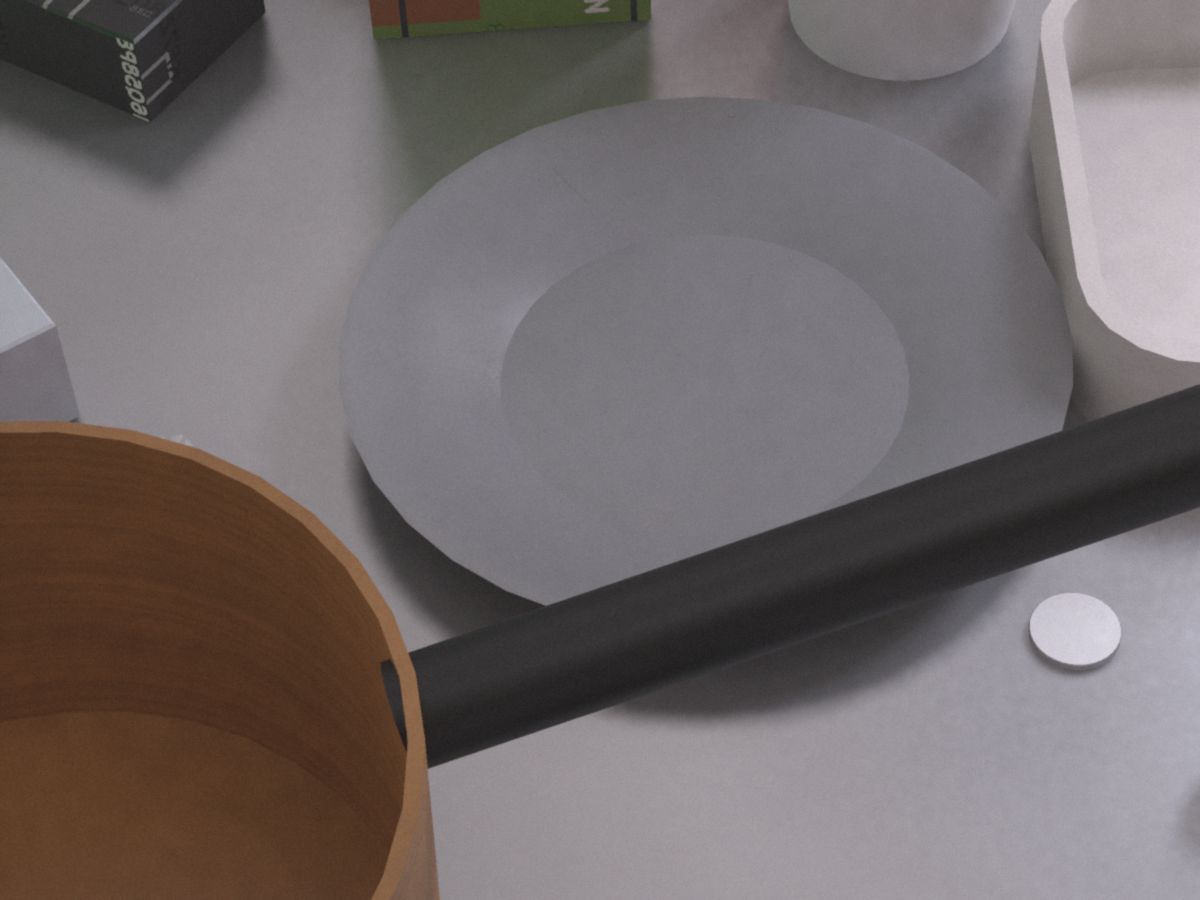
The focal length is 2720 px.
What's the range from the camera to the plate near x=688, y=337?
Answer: 26.6 in, roughly.
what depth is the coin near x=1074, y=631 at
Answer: The camera is 24.2 in from the coin near x=1074, y=631.
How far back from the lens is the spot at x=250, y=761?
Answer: Roughly 23.4 in from the viewpoint.
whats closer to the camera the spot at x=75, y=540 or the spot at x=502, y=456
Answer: The spot at x=75, y=540 sits closer.
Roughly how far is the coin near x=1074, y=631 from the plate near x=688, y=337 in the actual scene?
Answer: Approximately 4.9 in.
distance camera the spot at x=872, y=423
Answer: The depth is 25.8 in.
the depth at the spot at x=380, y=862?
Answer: Maybe 22.7 in.
